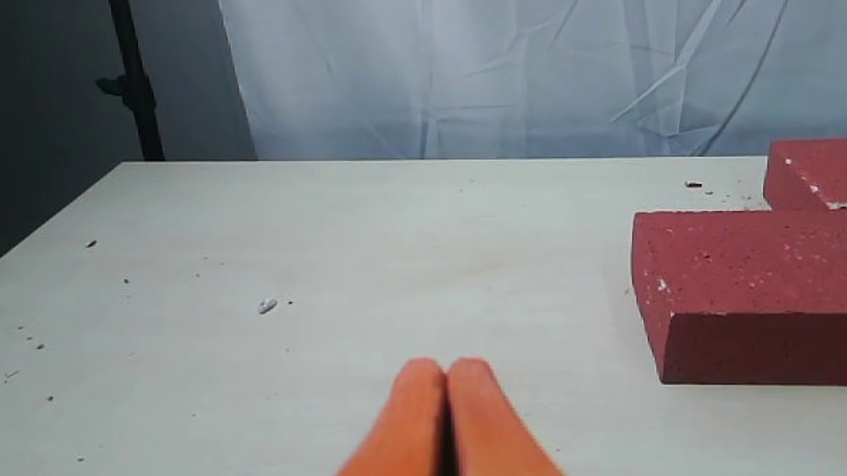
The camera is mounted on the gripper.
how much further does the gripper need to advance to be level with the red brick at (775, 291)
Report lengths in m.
Approximately 0.257 m.
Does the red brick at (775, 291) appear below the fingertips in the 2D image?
No.
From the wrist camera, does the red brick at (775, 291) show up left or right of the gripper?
Easy: right.
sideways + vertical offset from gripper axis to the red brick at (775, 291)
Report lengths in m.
Go 0.187 m right and 0.100 m down.
